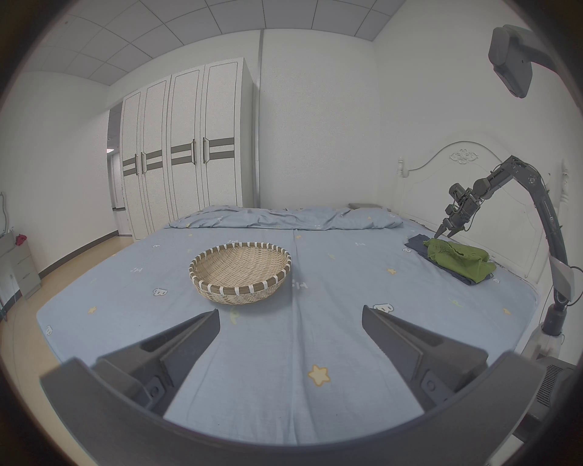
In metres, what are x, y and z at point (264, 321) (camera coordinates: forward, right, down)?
(0.305, -0.057, 0.186)

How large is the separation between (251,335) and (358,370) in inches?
8.07

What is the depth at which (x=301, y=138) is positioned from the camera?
1.70 meters

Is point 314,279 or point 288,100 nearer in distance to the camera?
point 314,279

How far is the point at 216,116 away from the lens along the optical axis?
3.722 feet

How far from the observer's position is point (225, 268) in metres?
0.48

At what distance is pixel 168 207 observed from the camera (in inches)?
54.54

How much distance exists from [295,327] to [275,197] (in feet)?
5.77

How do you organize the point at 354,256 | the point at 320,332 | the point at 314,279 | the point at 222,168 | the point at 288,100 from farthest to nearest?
the point at 288,100 → the point at 222,168 → the point at 354,256 → the point at 314,279 → the point at 320,332

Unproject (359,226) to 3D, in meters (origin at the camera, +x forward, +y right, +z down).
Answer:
(0.935, 0.423, -0.046)

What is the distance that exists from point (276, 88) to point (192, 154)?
127.1 cm

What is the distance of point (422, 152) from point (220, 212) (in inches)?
66.21

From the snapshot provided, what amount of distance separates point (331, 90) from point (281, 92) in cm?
61.4

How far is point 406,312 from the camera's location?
1.006ft

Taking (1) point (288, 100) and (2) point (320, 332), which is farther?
(1) point (288, 100)

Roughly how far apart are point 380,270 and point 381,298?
5.97 inches

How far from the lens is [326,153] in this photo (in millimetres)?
1757

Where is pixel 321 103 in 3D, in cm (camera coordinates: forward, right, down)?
(155.0, 35.8, -156.7)

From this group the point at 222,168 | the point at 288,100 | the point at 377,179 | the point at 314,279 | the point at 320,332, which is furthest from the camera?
the point at 377,179

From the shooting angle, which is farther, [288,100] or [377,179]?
[377,179]

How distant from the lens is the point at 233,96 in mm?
1077

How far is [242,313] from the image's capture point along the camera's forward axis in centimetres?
32.2

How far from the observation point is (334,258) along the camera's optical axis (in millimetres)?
577
